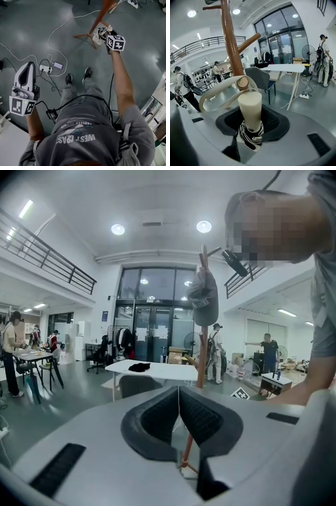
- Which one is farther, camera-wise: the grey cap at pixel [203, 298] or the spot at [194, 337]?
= spot at [194, 337]
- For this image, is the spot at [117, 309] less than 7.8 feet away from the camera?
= no
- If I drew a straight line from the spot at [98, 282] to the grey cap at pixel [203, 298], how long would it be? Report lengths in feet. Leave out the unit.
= 19
